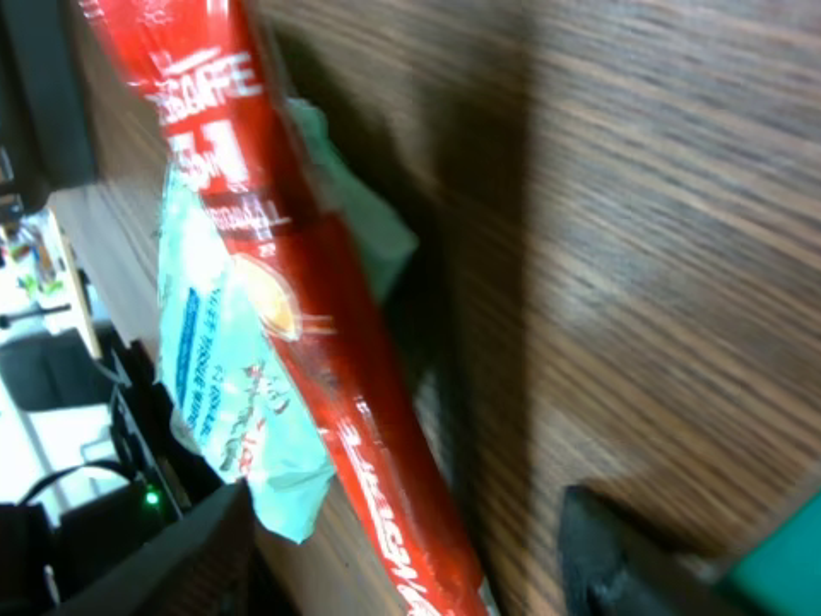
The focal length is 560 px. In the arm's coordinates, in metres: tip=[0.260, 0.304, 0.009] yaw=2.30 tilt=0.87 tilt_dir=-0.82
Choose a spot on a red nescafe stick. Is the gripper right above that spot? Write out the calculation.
Red nescafe stick: at (182, 40)
Spot straight below the gripper: (433, 492)
Offset right in the image: about -0.027 m
Offset up in the image: about 0.072 m
Image right, in the arm's axes = (cos(yaw), sin(yaw)) = (cos(2.30), sin(2.30)) = (-0.666, 0.746)
Image up, in the arm's axes = (-sin(yaw), cos(yaw)) = (-0.746, -0.666)
Move = offset right * image right + offset up * image up = -0.027 * (-0.666, 0.746) + 0.072 * (-0.746, -0.666) = (-0.036, -0.068) m
Goal = tip + move = (0.260, 0.304) + (-0.036, -0.068) = (0.224, 0.236) m
Distance to move = sqrt((-0.036)^2 + (-0.068)^2) = 0.077 m
Lined up (within 0.02 m)? 0.077 >= 0.02, so no
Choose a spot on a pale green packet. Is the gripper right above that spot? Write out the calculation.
Pale green packet: at (243, 421)
Spot straight below the gripper: (433, 492)
Offset right in the image: about -0.062 m
Offset up in the image: about -0.017 m (measured in the arm's xy plane; from this camera angle, the point appears above the landing spot)
Image right, in the arm's axes = (cos(yaw), sin(yaw)) = (cos(2.30), sin(2.30)) = (-0.666, 0.746)
Image up, in the arm's axes = (-sin(yaw), cos(yaw)) = (-0.746, -0.666)
Move = offset right * image right + offset up * image up = -0.062 * (-0.666, 0.746) + (-0.017) * (-0.746, -0.666) = (0.054, -0.035) m
Goal = tip + move = (0.260, 0.304) + (0.054, -0.035) = (0.314, 0.269) m
Distance to move = sqrt(0.054^2 + (-0.035)^2) = 0.064 m
Lined up (within 0.02 m)? 0.064 >= 0.02, so no
